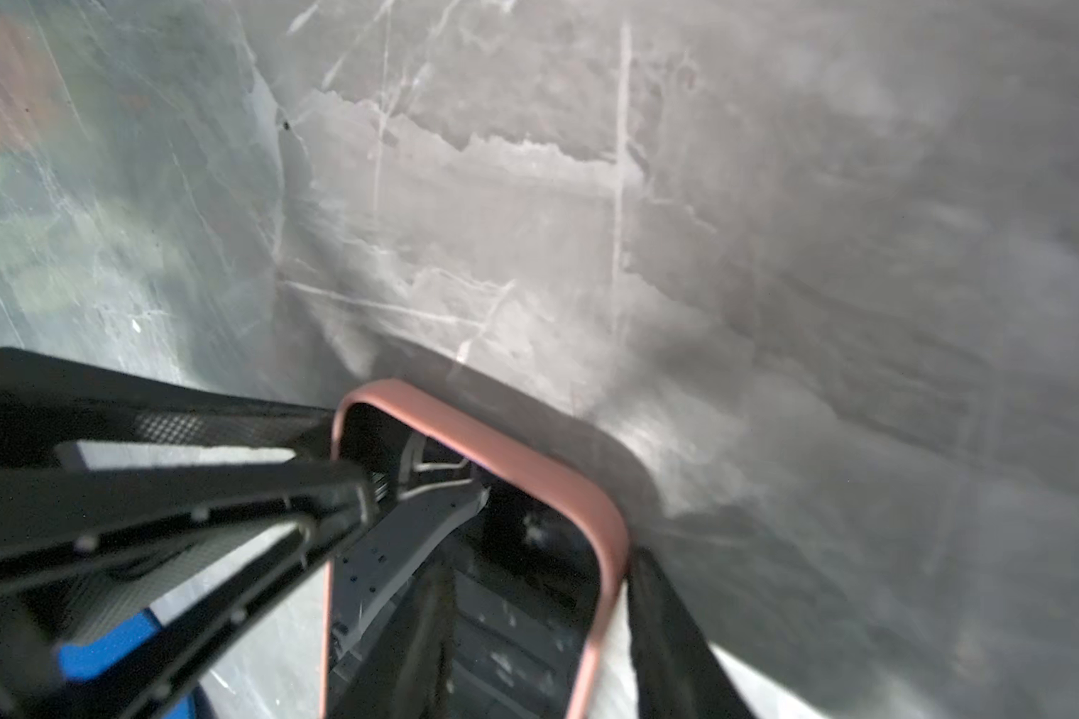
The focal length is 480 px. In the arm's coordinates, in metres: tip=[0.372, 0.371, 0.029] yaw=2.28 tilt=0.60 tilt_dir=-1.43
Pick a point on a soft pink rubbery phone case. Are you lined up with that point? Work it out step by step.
Soft pink rubbery phone case: at (534, 473)
Spot straight below the gripper: (534, 568)
Gap right in the picture ~ 0.001 m
Gap up in the picture ~ 0.019 m
Picture right, in the arm's axes = (cos(yaw), sin(yaw)) = (cos(2.28), sin(2.28)) = (-0.651, 0.759)
Picture up, in the arm's axes = (-sin(yaw), cos(yaw)) = (-0.759, -0.651)
Move = gap right * picture right + gap up * picture up = 0.001 * (-0.651, 0.759) + 0.019 * (-0.759, -0.651) = (-0.015, -0.012) m
New position = tip + move = (0.372, 0.371) + (-0.015, -0.012) = (0.357, 0.359) m
Length of the move = sqrt((-0.015)**2 + (-0.012)**2) = 0.019 m
Lined up (within 0.02 m)? 0.019 < 0.02, so yes
